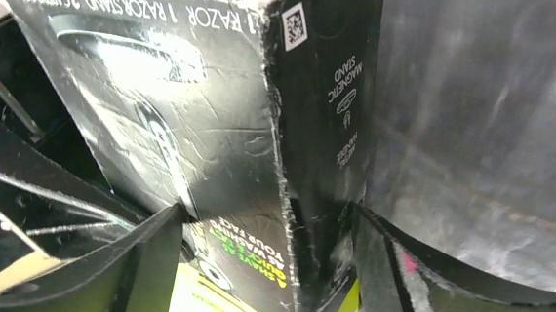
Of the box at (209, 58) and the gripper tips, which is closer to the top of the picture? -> the box at (209, 58)
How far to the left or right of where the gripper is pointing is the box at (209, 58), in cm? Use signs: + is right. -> -1.2
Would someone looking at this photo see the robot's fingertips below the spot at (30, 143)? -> yes
